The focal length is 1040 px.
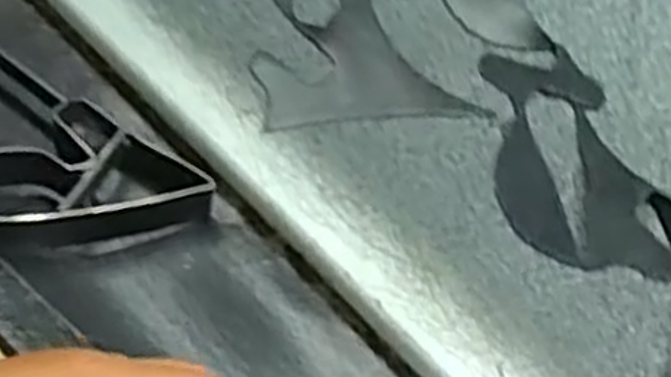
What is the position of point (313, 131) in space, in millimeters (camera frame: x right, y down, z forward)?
(-12, -30, 553)

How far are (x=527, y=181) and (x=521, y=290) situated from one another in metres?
0.062

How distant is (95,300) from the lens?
534 millimetres

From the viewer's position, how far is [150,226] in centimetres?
55.0

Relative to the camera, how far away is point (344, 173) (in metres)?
0.542

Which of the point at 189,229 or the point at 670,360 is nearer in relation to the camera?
the point at 670,360

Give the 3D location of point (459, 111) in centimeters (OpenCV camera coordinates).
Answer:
(6.7, -4.1, 56.4)

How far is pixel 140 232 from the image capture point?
552 mm

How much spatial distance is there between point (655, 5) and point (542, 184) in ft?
0.447

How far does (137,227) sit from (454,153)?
6.77 inches

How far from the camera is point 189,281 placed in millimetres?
543

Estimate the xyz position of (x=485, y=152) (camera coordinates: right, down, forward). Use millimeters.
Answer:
(79, -19, 552)

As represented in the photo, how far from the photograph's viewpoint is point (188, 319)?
0.535 meters

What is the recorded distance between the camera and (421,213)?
0.532 m

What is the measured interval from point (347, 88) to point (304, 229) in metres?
0.087

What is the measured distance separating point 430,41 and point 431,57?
10mm

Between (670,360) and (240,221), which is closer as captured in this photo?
(670,360)

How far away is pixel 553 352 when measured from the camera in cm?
50.3

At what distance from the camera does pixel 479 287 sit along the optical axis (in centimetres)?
51.3

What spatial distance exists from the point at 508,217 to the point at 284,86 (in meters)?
0.140
